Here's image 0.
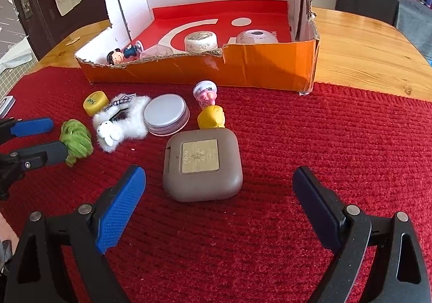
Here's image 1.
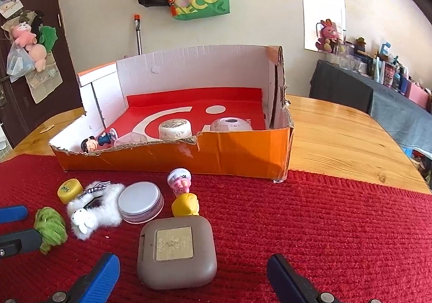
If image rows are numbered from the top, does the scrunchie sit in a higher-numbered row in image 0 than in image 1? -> no
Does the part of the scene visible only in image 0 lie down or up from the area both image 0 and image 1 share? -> down
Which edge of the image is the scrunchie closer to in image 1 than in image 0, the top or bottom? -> bottom
